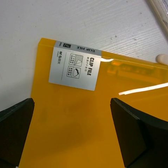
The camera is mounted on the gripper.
Query: How far is the orange sheet @ (x=104, y=116) displaced sideways from the gripper fingers? Answer in millimeters.
Result: It's 49 mm to the right.
